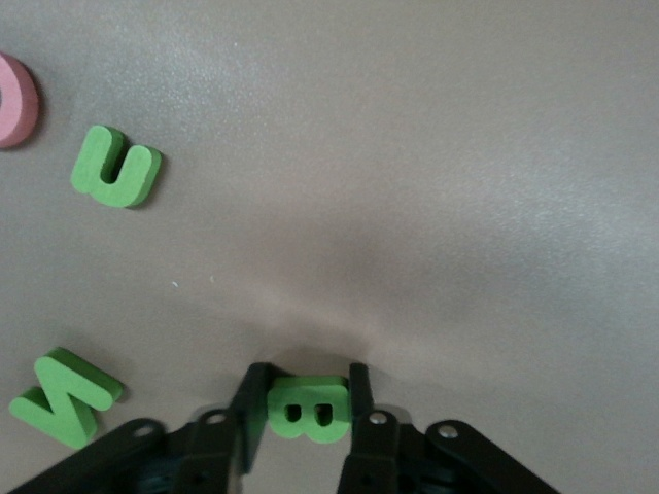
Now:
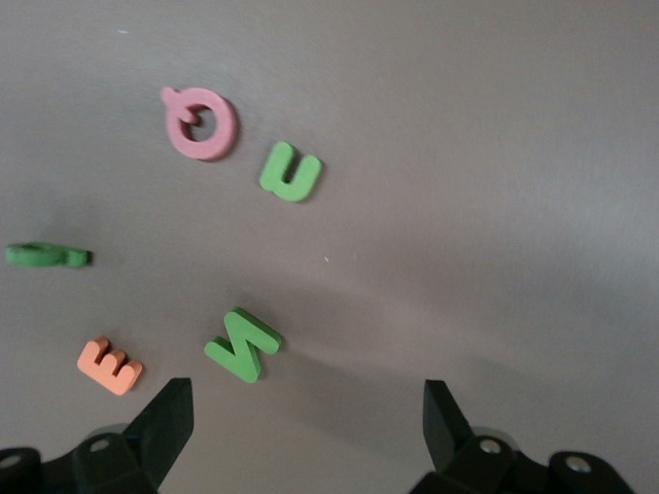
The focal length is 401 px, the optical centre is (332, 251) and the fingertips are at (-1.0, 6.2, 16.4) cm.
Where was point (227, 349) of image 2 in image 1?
[42, 407]
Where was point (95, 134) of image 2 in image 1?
out of view
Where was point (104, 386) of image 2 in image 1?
out of view
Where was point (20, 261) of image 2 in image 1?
out of view
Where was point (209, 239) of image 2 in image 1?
[11, 257]
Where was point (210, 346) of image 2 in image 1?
[17, 403]
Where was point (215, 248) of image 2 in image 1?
[21, 270]
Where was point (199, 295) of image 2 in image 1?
[3, 334]
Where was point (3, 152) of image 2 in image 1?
out of view
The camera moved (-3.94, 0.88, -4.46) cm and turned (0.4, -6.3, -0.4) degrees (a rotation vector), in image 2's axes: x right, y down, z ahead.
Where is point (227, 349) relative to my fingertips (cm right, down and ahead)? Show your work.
Same point in image 1: (42, 407)
Lens distortion: small
Corrected for the turn = (42, 407) rotated by (-0.4, 6.3, 0.4) degrees = (103, 398)
Shift in x = 103 - 227 = -124 px
Pixels from centre = 103 - 332 = -229 px
Depth = (focal length * move right - pixels from centre * move ahead) / shift = (401 * (-3.94) - (-229) * (-4.46)) / (-124) = (-1579.94 - 1021.34) / (-124) = -2601.28 / (-124) = 21.0 cm
Right of the camera = (x - centre x) * depth / focal length = (227 - 332) * 21.0 / 401 = -5.5 cm
Down from the camera = (y - centre y) * depth / focal length = (349 - 251) * 21.0 / 401 = 5.1 cm
From the fingertips = (right, down, depth) - fingertips = (-5.5, 5.1, 21.0) - (-1.0, 6.2, 16.4) = (-4.5, -1.1, 4.6) cm
If I closed now, would that point be between the fingertips? no
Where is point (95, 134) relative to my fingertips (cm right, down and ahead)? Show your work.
Same point in image 1: out of view, so can't triangulate
Depth by eye ~ 20.1 cm
Right of the camera ~ -12.1 cm
Down from the camera ~ -6.0 cm
From the fingertips = (right, down, depth) - fingertips = (-12.1, -6.0, 20.1) - (-1.0, 6.2, 16.4) = (-11.1, -12.2, 3.7) cm
If I closed now, would that point be between the fingertips? no
